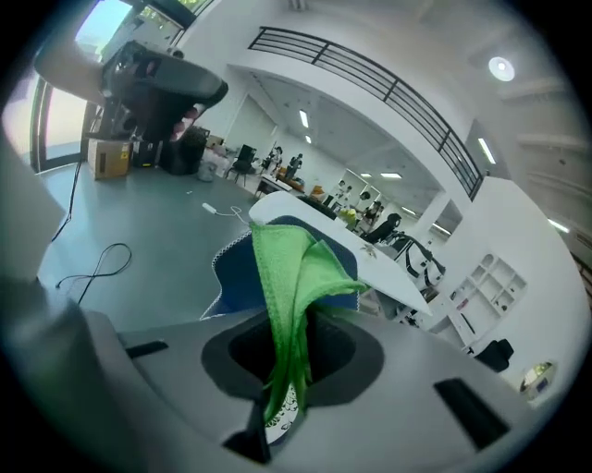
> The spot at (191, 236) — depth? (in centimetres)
111 centimetres.
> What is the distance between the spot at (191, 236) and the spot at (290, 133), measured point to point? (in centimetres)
656 centimetres.
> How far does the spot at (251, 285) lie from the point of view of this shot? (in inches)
15 inches.
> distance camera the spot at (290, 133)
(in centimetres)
560 centimetres.
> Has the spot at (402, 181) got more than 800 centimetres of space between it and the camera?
No.
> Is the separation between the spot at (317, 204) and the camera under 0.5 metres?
No.
